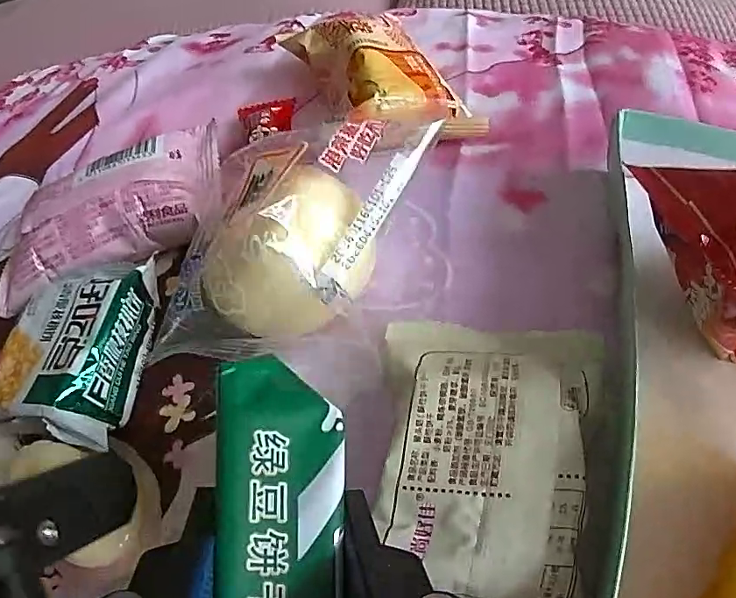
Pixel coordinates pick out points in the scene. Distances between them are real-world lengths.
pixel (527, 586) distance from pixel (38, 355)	161 mm
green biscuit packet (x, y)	(278, 534)
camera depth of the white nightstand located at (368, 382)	not in view
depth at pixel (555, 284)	168 mm
